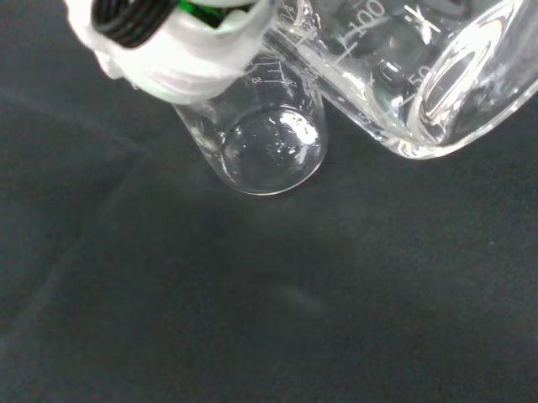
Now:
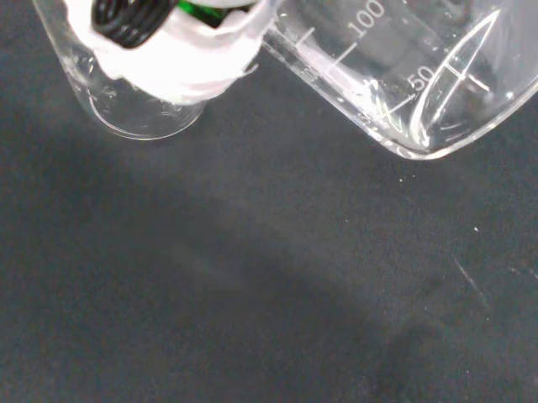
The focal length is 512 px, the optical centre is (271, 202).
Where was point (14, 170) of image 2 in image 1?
[165, 237]
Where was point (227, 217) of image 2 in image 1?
[357, 254]
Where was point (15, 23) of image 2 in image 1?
[161, 118]
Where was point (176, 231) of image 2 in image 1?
[308, 273]
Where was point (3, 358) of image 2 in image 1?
out of view
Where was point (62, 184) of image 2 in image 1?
[204, 243]
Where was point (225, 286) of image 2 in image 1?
[364, 324]
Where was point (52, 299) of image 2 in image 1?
[200, 348]
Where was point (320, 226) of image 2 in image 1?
[462, 251]
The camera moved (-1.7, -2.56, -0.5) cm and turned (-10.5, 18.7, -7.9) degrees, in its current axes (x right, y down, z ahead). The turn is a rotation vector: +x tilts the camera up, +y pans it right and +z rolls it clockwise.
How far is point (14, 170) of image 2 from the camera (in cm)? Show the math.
Same point in image 1: (165, 237)
Lens distortion: small
Corrected for the turn = (165, 237) rotated by (10.5, -18.7, 7.9) degrees = (-28, 111)
Disparity in y = 111 - 170 = -59 px
Pixels from centre = 111 - 202 = -91 px
Depth = (focal length * move down - pixels from centre * move ahead) / disparity = (512 * (-2.56) - (-91) * (-0.5)) / (-59) = (-1310.72 - 45.5) / (-59) = -1356.22 / (-59) = 23.0 cm
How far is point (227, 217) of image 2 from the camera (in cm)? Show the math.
Same point in image 1: (357, 254)
Lens distortion: small
Corrected for the turn = (357, 254) rotated by (10.5, -18.7, 7.9) degrees = (187, 159)
Disparity in y = 159 - 217 = -58 px
Pixels from centre = 159 - 202 = -43 px
Depth = (focal length * move down - pixels from centre * move ahead) / disparity = (512 * (-2.56) - (-43) * (-0.5)) / (-58) = (-1310.72 - 21.5) / (-58) = -1332.22 / (-58) = 23.0 cm
